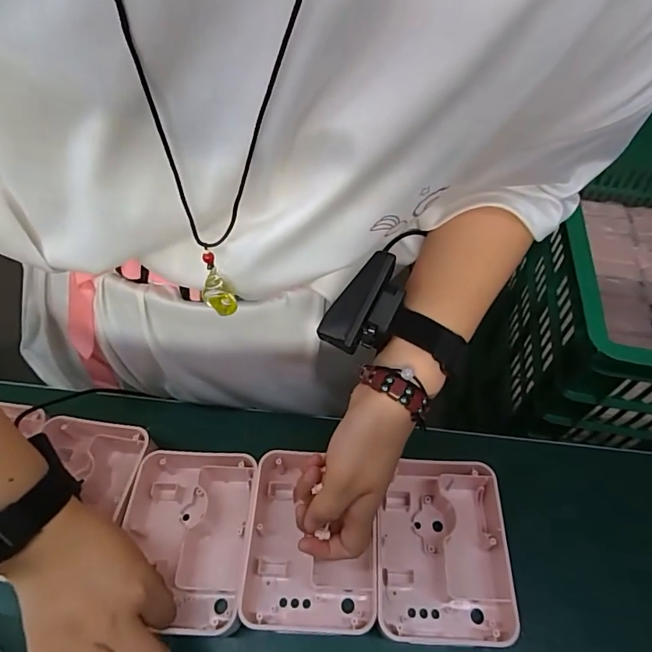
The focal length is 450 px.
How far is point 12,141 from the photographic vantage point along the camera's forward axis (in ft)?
0.61

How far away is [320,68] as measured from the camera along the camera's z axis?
16.5cm

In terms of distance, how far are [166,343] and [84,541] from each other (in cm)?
14.1

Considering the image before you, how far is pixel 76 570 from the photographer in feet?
0.93

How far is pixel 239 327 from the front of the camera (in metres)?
0.36

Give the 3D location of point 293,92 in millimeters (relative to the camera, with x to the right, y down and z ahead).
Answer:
(-12, -87, 169)

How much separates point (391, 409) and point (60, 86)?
0.725 ft

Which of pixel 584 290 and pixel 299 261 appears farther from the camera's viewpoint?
pixel 584 290

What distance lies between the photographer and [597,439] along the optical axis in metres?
0.54

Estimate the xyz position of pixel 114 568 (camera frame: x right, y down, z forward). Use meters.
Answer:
(-0.132, 0.152, 0.289)

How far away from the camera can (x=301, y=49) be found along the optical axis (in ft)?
0.52

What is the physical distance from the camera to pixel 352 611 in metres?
0.35

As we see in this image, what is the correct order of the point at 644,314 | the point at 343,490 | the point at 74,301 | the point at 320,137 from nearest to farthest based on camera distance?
the point at 320,137 → the point at 343,490 → the point at 74,301 → the point at 644,314

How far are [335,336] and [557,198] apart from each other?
181 mm

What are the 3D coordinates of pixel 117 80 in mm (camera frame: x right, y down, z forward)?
(-75, -88, 166)

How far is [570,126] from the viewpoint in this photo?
228 millimetres

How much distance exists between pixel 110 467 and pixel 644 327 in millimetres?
852

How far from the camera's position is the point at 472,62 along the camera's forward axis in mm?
162

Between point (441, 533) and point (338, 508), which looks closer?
point (338, 508)

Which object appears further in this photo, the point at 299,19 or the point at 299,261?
the point at 299,261

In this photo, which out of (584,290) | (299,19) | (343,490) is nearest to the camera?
(299,19)

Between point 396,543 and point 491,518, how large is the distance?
80 mm

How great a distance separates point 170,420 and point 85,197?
32.2 cm
